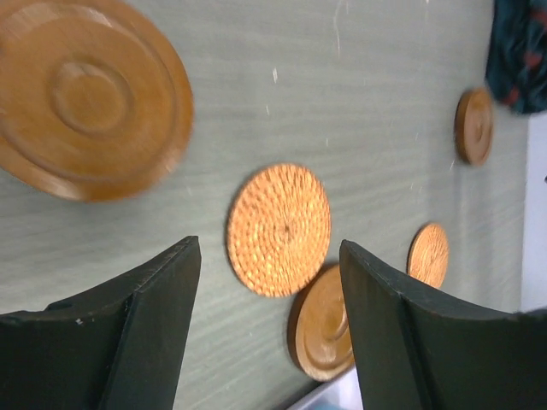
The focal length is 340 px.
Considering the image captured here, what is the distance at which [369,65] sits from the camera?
12.88 inches

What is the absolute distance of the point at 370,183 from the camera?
343 millimetres

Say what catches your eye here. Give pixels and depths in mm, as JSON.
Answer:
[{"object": "woven coaster", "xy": [279, 229], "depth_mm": 265}, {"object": "dark cloth", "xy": [521, 51], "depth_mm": 487}]

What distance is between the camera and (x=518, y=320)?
0.138ft

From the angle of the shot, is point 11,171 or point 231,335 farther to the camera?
point 231,335

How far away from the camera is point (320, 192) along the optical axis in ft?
0.954

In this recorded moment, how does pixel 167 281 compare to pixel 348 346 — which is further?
pixel 348 346

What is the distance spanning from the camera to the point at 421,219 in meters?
0.415

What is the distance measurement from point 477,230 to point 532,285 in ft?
1.109

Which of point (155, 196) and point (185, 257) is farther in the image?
point (155, 196)

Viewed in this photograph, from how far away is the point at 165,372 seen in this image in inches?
3.99

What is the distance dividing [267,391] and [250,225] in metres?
0.145

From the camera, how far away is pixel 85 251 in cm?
18.5

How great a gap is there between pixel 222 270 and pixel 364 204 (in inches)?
6.64

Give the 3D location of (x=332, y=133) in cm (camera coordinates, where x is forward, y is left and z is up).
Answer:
(30.2, -5.3, 6.6)

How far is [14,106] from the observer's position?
154 mm

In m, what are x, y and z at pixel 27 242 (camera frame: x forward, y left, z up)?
(0.168, 0.125, -0.018)

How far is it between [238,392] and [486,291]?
0.512m
